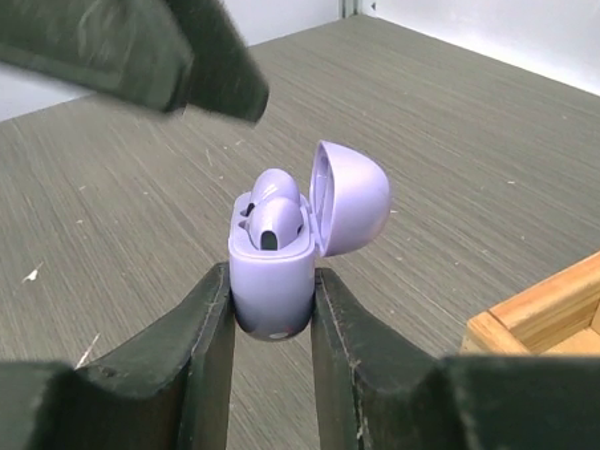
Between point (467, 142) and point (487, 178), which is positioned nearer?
point (487, 178)

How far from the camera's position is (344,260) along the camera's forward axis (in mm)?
403

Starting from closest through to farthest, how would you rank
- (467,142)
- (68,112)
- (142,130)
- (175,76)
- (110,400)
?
(110,400), (175,76), (467,142), (142,130), (68,112)

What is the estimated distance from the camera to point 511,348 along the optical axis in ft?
0.89

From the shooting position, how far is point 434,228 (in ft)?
1.40

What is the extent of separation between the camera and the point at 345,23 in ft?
2.70

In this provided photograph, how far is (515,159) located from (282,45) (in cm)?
41.0

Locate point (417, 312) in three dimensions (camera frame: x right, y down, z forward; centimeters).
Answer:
(8.0, 5.9, 35.9)

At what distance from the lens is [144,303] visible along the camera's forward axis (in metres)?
0.38

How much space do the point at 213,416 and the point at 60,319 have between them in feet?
1.03

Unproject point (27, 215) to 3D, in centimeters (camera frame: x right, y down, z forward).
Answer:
(-25.3, -0.9, 47.1)

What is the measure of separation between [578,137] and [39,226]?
0.52 m

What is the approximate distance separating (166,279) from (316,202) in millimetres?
291

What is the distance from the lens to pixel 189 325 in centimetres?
9.8

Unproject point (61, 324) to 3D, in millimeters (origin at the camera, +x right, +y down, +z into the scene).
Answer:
(-170, 71, 365)

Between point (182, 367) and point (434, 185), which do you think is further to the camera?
point (434, 185)

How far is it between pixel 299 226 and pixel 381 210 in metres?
0.02

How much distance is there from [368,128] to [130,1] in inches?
18.81

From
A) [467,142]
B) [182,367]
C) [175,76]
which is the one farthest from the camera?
[467,142]

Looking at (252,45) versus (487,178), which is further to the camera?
(252,45)

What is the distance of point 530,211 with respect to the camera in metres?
0.44

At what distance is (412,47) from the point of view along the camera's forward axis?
2.397 feet

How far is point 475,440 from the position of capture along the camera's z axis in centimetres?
3.3
